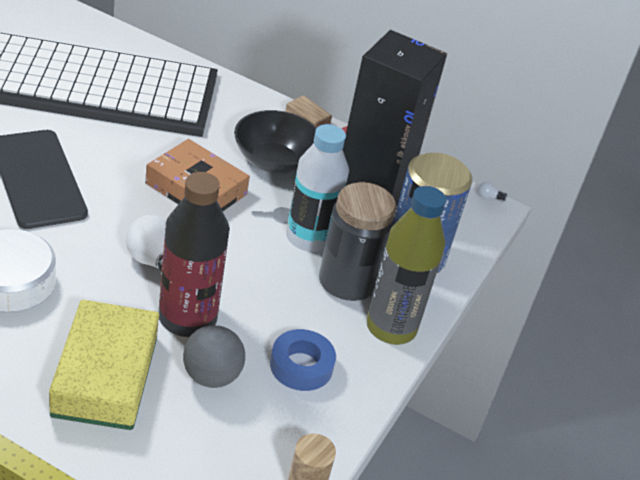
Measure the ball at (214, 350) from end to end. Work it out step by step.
Real span ≈ 5.5 cm
Edge pixels: (214, 325), (214, 387)
Span in the image = 387 - 325 = 62 px
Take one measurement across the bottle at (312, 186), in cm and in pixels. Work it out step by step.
Real span ≈ 4.6 cm
Edge pixels: (295, 183), (339, 192)
Span in the image = sqrt((339 - 295)^2 + (192 - 183)^2) = 45 px
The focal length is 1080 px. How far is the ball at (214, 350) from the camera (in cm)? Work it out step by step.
Depth = focal length * real span / span in the image = 1080 * 5.5 / 62 = 95.8 cm
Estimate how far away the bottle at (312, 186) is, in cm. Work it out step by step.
Depth = focal length * real span / span in the image = 1080 * 4.6 / 45 = 110.4 cm
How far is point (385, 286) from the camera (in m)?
1.023
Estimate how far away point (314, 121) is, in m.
1.278
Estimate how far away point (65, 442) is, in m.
0.918
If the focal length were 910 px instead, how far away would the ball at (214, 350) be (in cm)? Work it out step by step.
Depth = focal length * real span / span in the image = 910 * 5.5 / 62 = 80.7 cm
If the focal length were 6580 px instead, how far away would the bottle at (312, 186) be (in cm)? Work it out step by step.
Depth = focal length * real span / span in the image = 6580 * 4.6 / 45 = 672.6 cm
